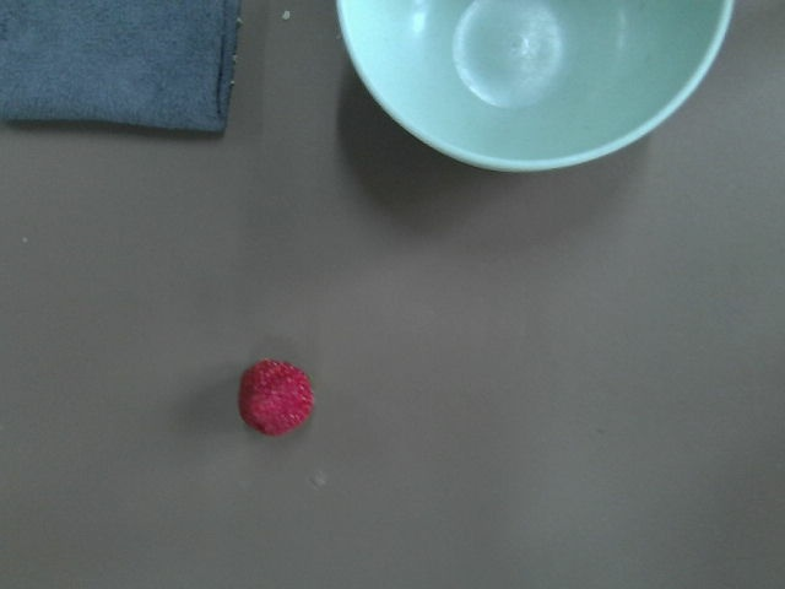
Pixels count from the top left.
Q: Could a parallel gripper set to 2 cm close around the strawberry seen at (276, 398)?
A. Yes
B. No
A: B
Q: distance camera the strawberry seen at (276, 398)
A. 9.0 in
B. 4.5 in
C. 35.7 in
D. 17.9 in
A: A
